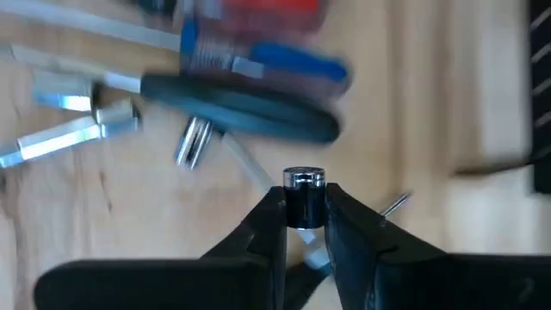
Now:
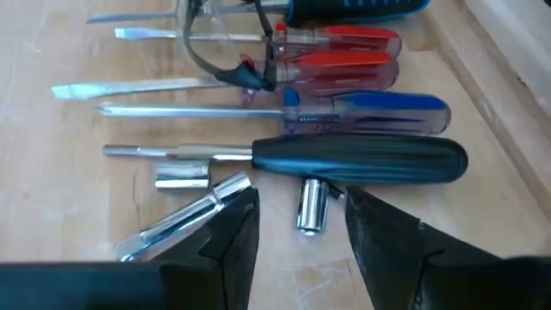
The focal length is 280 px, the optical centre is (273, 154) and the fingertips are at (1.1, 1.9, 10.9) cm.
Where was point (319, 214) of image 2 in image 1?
[201, 149]
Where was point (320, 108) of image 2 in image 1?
[220, 49]
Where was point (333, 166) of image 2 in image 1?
[219, 113]
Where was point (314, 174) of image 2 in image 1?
[202, 115]
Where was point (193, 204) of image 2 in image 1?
[75, 120]
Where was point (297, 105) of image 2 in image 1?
[195, 42]
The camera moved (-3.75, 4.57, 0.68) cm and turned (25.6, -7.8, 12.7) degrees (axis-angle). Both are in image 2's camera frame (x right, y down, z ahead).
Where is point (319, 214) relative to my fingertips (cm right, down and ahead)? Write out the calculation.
Same point in image 1: (201, 149)
Lens distortion: small
Without the rotation = (201, 149) rotated by (-25.6, 7.8, -12.7) degrees = (251, 293)
Disparity in y = 293 - 214 = 79 px
Pixels from centre = 293 - 154 = 139 px
Depth = (focal length * move down - pixels from centre * move ahead) / disparity = (280 * 4.57 - 139 * 0.68) / 79 = (1279.6 - 94.52) / 79 = 1185.08 / 79 = 15.0 cm
Right of the camera = (x - centre x) * depth / focal length = (319 - 273) * 15.0 / 280 = 2.5 cm
Down from the camera = (y - centre y) * depth / focal length = (214 - 154) * 15.0 / 280 = 3.2 cm
Offset = (right, down, depth) - fingertips = (2.5, 3.2, 15.0) - (1.1, 1.9, 10.9) = (1.4, 1.3, 4.1) cm
Would closing now pinch that exact spot? no
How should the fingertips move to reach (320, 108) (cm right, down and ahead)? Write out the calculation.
Same point in image 1: (220, 49)
Lens distortion: small
Without the rotation = (220, 49) rotated by (-25.6, 7.8, -12.7) degrees = (254, 188)
Disparity in y = 188 - 108 = 80 px
Pixels from centre = 188 - 154 = 34 px
Depth = (focal length * move down - pixels from centre * move ahead) / disparity = (280 * 4.57 - 34 * 0.68) / 80 = (1279.6 - 23.12) / 80 = 1256.48 / 80 = 15.7 cm
Right of the camera = (x - centre x) * depth / focal length = (320 - 273) * 15.7 / 280 = 2.6 cm
Down from the camera = (y - centre y) * depth / focal length = (108 - 154) * 15.7 / 280 = -2.6 cm
Offset = (right, down, depth) - fingertips = (2.6, -2.6, 15.7) - (1.1, 1.9, 10.9) = (1.5, -4.5, 4.8) cm
Would closing now pinch that exact spot? no
